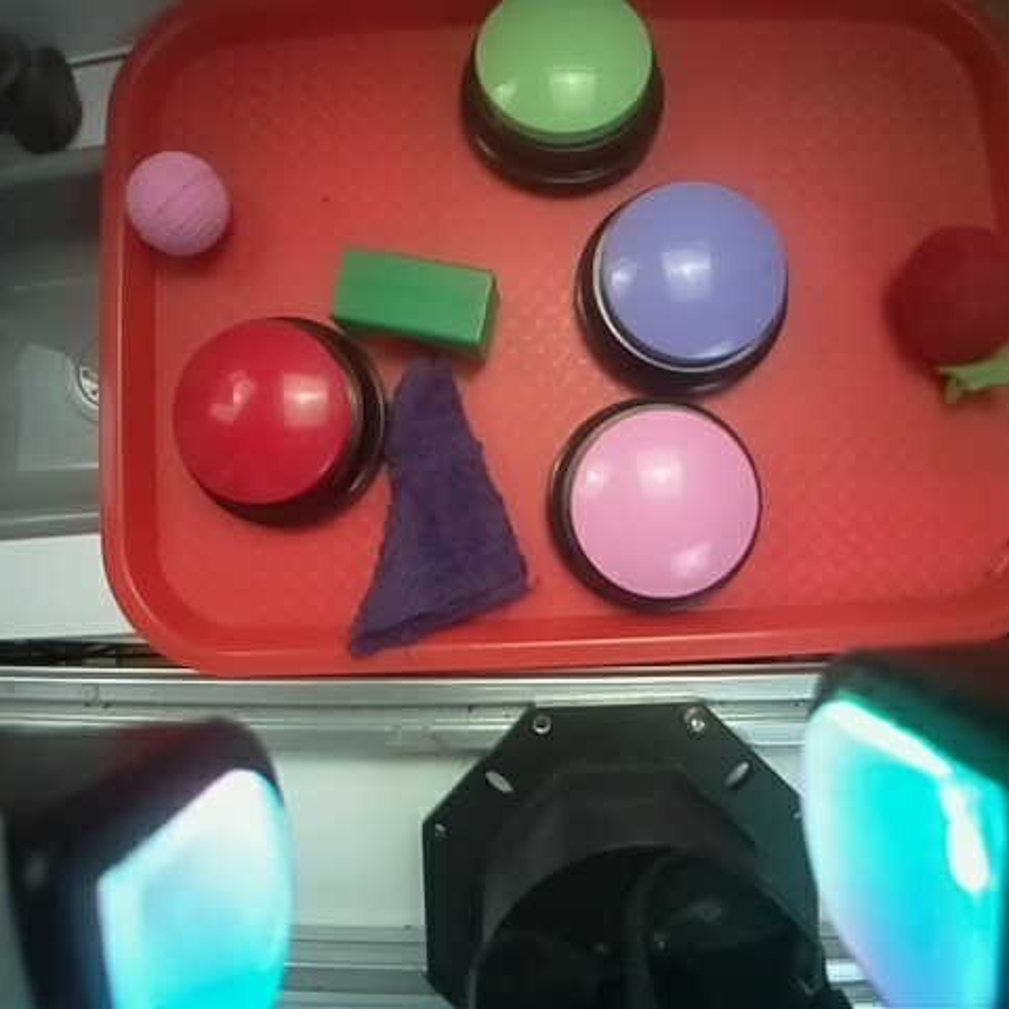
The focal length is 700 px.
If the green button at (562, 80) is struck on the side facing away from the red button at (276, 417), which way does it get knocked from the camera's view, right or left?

left

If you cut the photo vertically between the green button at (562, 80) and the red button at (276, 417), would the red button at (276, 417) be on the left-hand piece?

yes

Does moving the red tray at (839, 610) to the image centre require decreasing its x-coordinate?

yes

